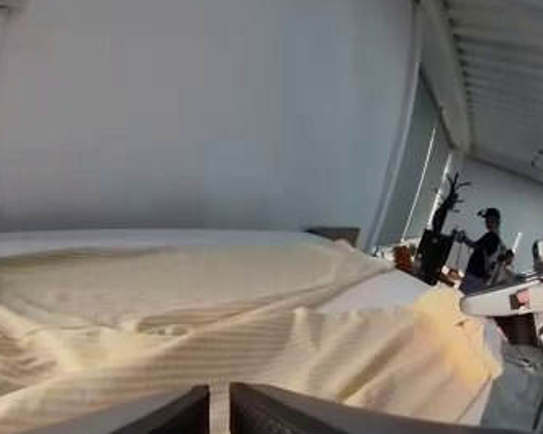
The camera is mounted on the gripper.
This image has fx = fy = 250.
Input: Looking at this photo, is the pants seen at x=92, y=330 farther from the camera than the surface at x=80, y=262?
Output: Nope.
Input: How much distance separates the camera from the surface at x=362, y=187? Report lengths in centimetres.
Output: Somewhere near 144.7 cm.
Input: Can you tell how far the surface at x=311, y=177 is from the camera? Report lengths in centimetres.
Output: About 105.0 cm from the camera.
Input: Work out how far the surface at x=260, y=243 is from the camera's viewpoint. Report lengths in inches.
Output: 23.1 in from the camera.
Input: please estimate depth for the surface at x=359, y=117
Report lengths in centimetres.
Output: Depth: 122.0 cm.
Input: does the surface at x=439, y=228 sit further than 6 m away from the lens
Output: Nope.
